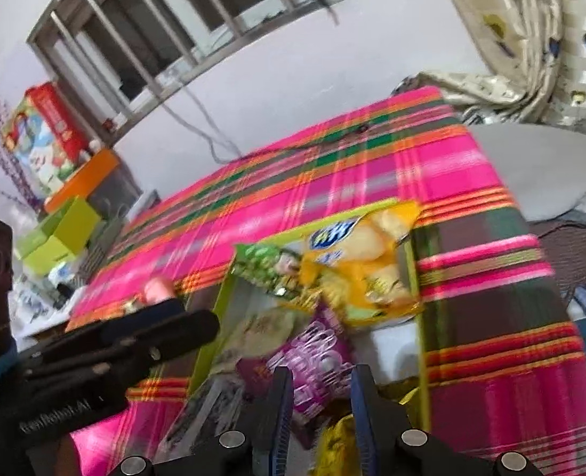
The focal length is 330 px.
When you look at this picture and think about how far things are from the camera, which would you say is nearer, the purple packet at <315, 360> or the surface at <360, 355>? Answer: The purple packet at <315, 360>.
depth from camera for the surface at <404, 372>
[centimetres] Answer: 16.8 centimetres.
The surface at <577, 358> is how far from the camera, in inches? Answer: 4.6 inches.
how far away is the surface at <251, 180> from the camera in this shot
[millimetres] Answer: 516 millimetres.
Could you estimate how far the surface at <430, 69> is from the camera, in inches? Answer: 24.3 inches.
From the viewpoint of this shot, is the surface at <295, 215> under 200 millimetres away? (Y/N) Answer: N.
